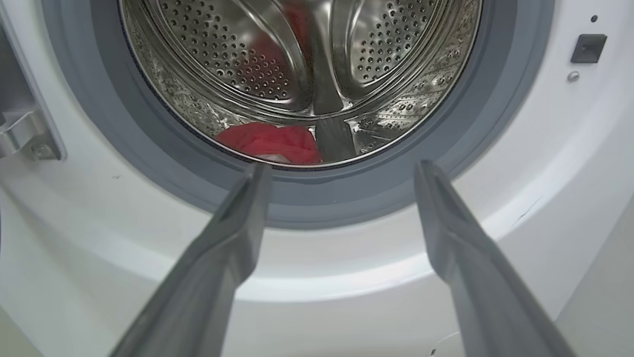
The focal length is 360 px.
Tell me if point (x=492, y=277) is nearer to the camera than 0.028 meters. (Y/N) N
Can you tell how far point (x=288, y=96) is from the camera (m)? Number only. 0.698
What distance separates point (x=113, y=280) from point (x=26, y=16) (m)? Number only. 0.227
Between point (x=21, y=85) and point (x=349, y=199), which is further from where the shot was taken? point (x=349, y=199)
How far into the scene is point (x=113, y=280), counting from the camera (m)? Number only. 0.350
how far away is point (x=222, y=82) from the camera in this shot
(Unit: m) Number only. 0.677
